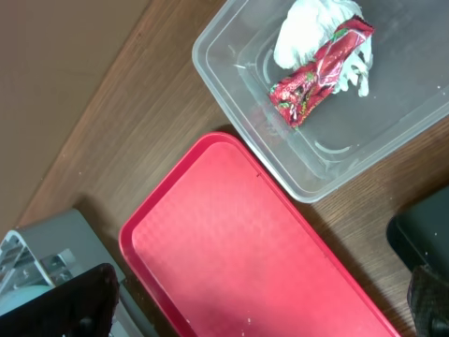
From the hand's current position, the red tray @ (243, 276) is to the left.
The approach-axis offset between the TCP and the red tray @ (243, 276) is 0.254 m.
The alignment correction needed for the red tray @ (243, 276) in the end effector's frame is 0.029 m left and 0.247 m down.
